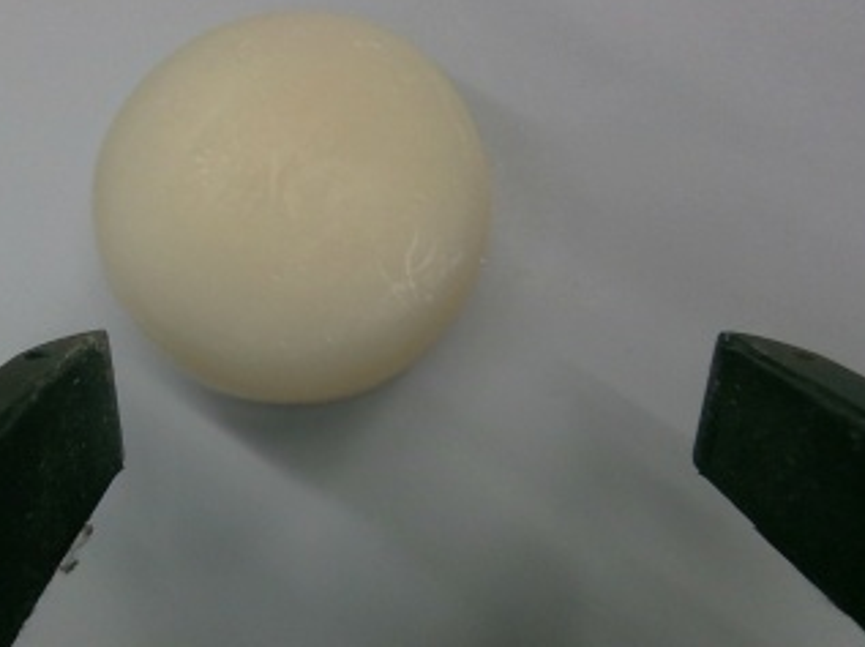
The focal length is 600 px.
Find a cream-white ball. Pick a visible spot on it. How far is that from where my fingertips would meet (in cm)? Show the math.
Where the fingertips would meet: at (406, 353), depth ≈ 11.2 cm
Cream-white ball: at (293, 170), depth ≈ 9.0 cm
Ahead = object depth - fingertip depth = 9.0 - 11.2 = -2.2 cm
Right of the fingertips ≈ -1.9 cm
Down from the fingertips ≈ -2.9 cm
Distance = √(ahead² + right² + down²) = √((-2.2)² + (-1.9)² + (-2.9)²) = 4.1 cm
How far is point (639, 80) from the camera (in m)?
0.128
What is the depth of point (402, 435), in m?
0.115
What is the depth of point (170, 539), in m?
0.113
